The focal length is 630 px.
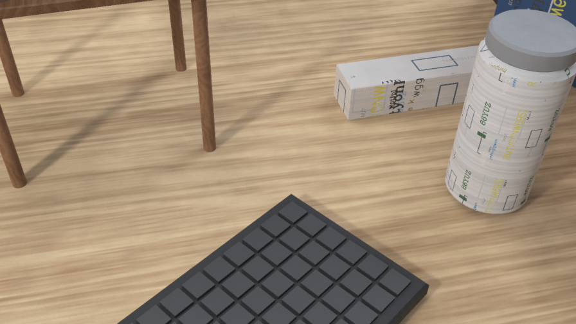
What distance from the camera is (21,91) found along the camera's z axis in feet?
1.99

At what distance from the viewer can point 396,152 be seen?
0.56 meters

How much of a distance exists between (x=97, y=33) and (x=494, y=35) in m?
0.45

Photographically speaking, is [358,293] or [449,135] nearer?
[358,293]

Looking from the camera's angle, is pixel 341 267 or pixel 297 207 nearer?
pixel 341 267

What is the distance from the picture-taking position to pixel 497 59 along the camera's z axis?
16.76 inches

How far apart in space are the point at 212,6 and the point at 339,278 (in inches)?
17.19

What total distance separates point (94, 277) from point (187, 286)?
74 millimetres

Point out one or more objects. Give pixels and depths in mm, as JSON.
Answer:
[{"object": "jar", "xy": [511, 109], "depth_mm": 432}, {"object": "box", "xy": [404, 82], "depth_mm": 580}]

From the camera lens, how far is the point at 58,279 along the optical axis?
0.45 meters

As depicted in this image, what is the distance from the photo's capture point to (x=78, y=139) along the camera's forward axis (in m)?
0.56

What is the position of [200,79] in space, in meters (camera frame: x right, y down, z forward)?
(-0.070, -0.066, 0.503)

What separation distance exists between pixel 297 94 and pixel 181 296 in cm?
26.9

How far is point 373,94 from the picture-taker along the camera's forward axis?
57.9 cm

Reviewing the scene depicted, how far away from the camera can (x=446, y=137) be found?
22.71 inches

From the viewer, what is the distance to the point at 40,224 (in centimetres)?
48.5

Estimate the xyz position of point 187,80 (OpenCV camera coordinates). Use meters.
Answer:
(-0.102, -0.082, 0.635)

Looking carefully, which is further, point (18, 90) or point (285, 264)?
point (18, 90)
